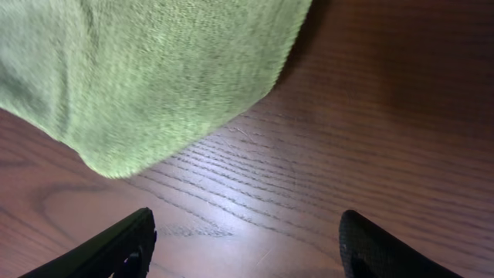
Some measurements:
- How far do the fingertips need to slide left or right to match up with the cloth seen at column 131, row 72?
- 3.0 inches left.
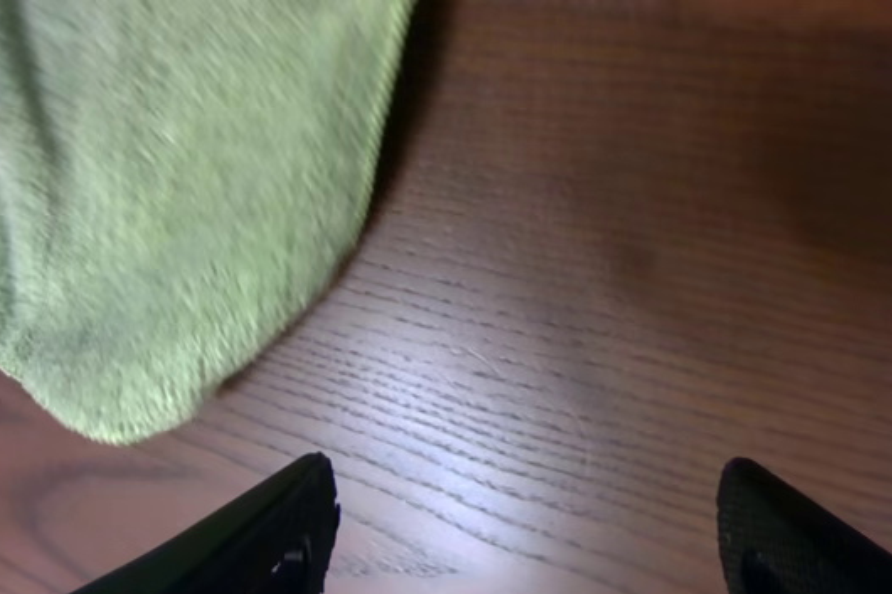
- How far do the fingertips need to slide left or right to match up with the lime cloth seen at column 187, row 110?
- 4.4 inches left.
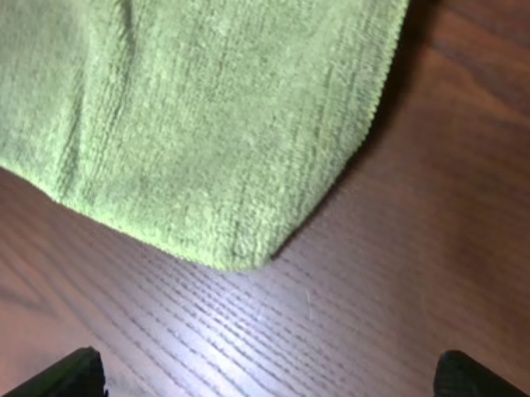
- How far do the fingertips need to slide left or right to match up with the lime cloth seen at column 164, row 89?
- 1.9 inches left.
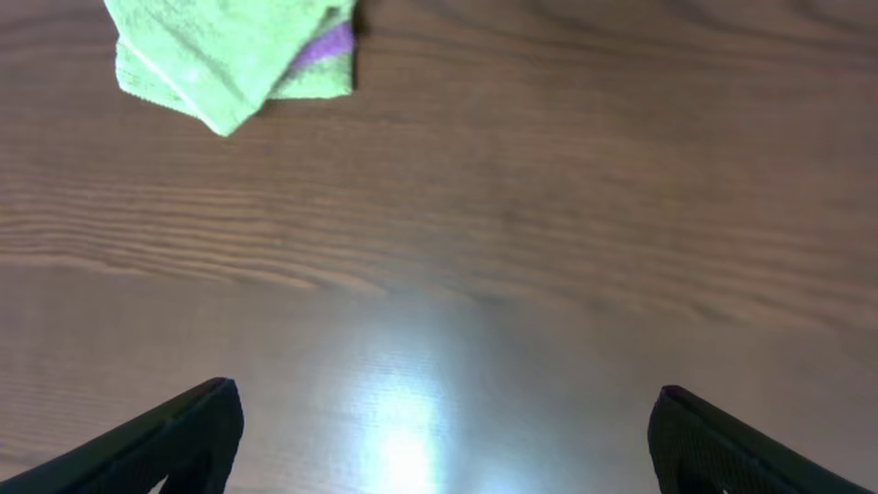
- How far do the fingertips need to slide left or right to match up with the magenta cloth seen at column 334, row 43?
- 3.2 inches left.
